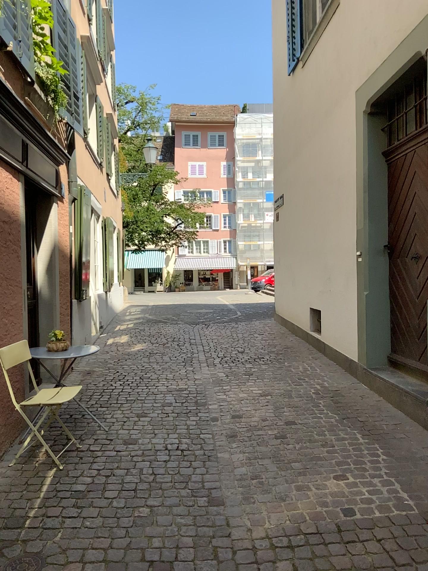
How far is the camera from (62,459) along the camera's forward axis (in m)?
3.28

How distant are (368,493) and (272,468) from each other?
2.09 ft

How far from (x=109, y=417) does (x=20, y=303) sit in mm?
1232

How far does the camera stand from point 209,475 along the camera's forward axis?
311 cm

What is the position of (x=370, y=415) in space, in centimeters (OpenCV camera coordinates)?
(134, 113, 409)

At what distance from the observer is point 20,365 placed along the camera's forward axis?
3.49m

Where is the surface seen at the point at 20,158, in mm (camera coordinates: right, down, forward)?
(-1560, -1004, 3809)

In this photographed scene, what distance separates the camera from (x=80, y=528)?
2.50 m

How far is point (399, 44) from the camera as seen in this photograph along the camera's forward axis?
4.11 meters

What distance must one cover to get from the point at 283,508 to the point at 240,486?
0.35 metres

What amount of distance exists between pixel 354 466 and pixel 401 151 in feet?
10.2

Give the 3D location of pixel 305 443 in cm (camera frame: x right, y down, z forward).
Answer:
(68, 119, 355)

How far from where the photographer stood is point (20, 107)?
374cm

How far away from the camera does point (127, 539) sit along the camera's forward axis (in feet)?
7.92

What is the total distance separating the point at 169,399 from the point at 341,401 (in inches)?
64.9

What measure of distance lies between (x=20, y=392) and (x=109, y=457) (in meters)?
0.83

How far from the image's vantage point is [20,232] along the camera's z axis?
383 cm

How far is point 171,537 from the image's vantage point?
2.44 meters
